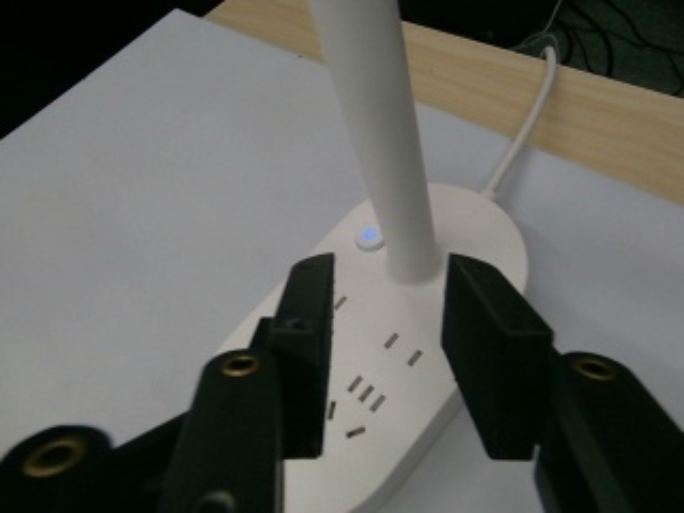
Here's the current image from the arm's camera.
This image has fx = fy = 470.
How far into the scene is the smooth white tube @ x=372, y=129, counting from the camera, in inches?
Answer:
About 5.4 in.
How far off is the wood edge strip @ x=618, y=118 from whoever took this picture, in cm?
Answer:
Depth: 29.7 cm.
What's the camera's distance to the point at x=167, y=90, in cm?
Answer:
I'd estimate 41.2 cm.
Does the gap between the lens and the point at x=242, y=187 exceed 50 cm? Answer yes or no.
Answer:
no
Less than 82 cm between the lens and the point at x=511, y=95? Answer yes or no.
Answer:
yes
